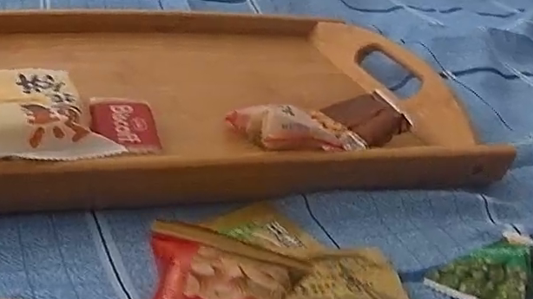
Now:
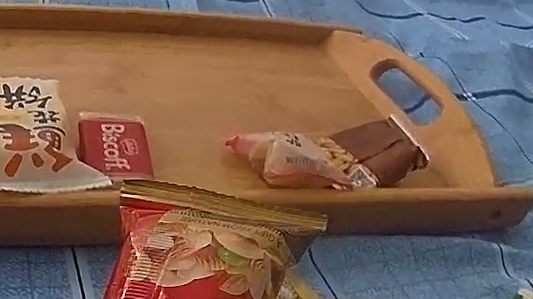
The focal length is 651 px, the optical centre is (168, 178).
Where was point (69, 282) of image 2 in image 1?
[93, 240]
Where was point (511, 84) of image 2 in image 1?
[489, 63]
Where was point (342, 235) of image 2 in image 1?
[336, 191]
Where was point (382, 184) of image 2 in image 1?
[370, 145]
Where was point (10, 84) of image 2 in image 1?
[26, 74]
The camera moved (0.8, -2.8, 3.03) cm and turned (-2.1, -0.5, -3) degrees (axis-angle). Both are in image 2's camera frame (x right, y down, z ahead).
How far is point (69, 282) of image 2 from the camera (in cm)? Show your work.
Same point in image 1: (93, 240)
Lens distortion: small
With the camera's turn undone = (93, 240) rotated by (2.1, 0.5, 3) degrees = (96, 212)
Disparity in y = 212 - 282 = -70 px
Pixels from centre = 212 - 178 = 34 px
Depth = (focal length · move down - pixels from centre · move ahead) / disparity = (651 · (-2.8) - 34 · 3.03) / (-70) = (-1822.8 - 103.02) / (-70) = -1925.82 / (-70) = 27.5 cm
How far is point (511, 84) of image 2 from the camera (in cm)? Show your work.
Same point in image 1: (489, 63)
Lens distortion: too large to triangulate
Depth ≈ 50.0 cm
